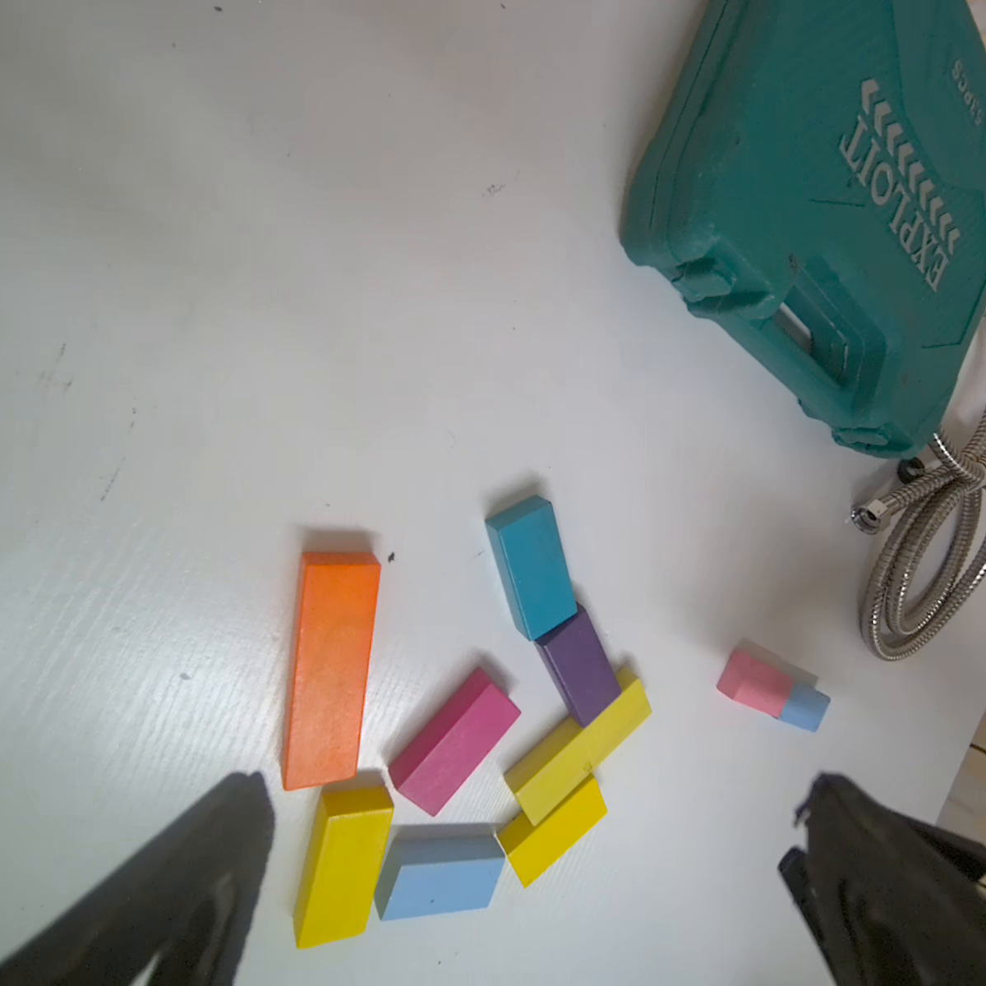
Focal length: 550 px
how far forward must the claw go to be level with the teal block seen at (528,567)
~15.2 cm

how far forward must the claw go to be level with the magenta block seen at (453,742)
~11.7 cm

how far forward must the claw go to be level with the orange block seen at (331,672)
~10.2 cm

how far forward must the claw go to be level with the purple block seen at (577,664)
~15.6 cm

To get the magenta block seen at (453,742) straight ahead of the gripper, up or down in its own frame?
down

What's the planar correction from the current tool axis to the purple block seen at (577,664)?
right by 2.0 cm, down by 11.7 cm

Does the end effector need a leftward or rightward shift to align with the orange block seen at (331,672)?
left

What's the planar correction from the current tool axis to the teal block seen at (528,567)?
left by 0.5 cm, down by 5.7 cm

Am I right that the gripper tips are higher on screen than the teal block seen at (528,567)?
no

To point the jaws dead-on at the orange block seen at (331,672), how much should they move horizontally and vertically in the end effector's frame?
left by 8.2 cm, down by 7.0 cm

